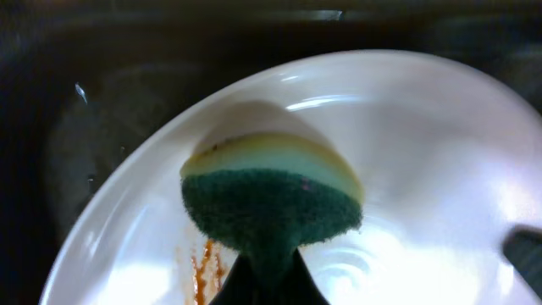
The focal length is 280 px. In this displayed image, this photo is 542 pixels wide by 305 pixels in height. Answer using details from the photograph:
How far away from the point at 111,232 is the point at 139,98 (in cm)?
5.0

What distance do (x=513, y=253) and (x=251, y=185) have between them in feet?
0.419

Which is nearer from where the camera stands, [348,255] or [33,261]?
[33,261]

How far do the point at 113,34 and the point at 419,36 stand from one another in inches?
4.30

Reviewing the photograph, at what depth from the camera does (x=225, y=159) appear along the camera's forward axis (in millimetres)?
89

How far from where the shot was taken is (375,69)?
0.095 meters

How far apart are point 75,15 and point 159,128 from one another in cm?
4.0

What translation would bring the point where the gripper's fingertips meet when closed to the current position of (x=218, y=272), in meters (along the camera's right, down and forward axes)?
(-0.020, 0.012, 0.010)

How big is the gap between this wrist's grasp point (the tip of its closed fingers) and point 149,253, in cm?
4.6

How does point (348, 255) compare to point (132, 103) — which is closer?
point (132, 103)

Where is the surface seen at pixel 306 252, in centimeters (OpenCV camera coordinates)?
(1.4, 4.0, 11.2)

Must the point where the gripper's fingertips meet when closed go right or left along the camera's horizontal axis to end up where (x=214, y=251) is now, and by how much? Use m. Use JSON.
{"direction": "left", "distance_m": 0.021}

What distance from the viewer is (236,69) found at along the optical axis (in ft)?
0.310

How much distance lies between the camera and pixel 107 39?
3.31 inches

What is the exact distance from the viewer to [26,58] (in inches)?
3.18

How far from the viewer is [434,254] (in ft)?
0.424

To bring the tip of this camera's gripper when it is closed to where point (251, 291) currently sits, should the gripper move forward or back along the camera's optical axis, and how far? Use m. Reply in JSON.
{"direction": "back", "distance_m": 0.032}

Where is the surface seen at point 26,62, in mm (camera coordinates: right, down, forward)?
(-73, -27, 81)

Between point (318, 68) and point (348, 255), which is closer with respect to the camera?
point (318, 68)

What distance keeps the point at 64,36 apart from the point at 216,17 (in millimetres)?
46

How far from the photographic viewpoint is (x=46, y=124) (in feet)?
0.281

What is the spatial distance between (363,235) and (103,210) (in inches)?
4.08

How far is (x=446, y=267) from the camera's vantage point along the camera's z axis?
131 millimetres

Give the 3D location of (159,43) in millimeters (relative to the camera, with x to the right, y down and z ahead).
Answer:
(-36, -35, 87)

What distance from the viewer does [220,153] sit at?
0.299 feet
